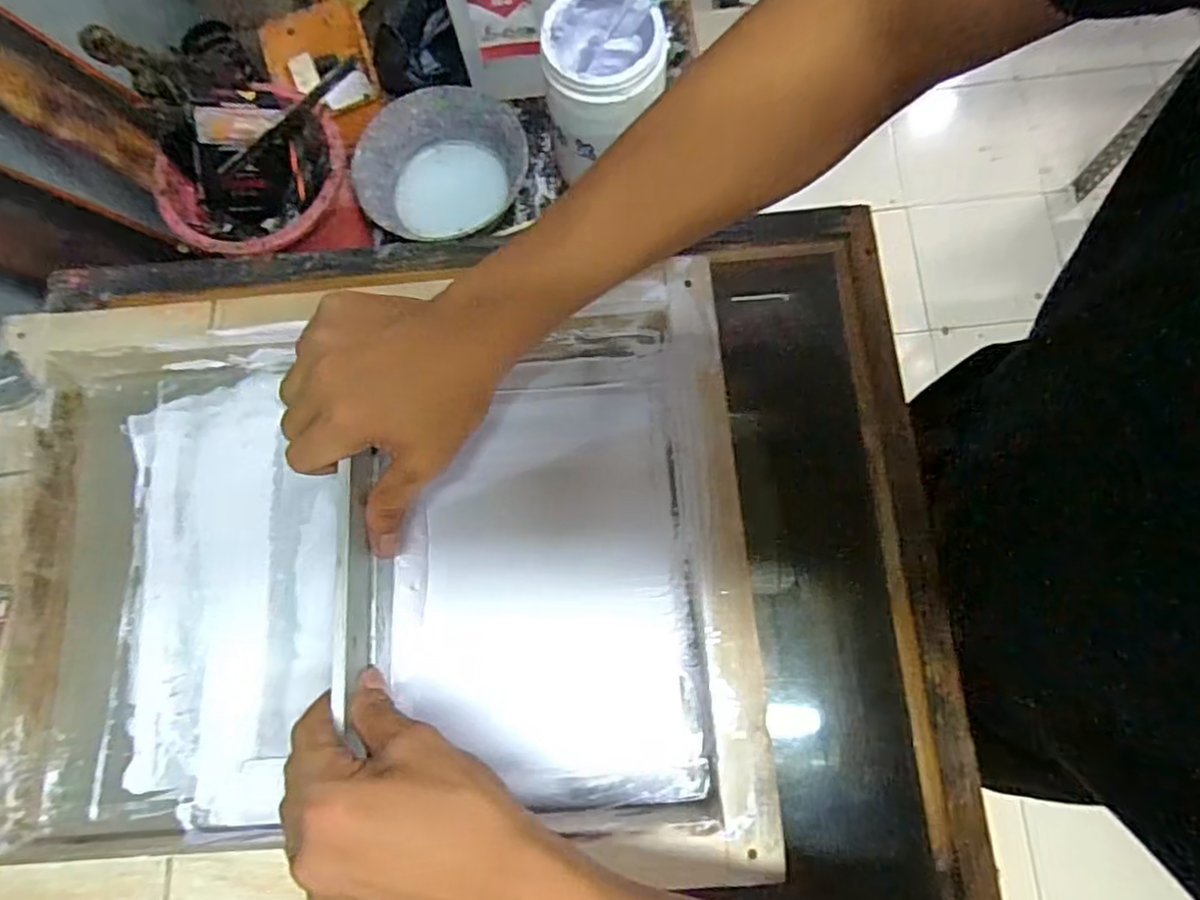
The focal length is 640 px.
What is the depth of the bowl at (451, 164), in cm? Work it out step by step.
Endpoints: (351, 164), (529, 164)
Physical size ≈ 17.3 cm
Apparent size = 529 - 351 = 178 px
Depth = focal length · physical size / apparent size = 640 · 17.3 / 178 = 62.2 cm
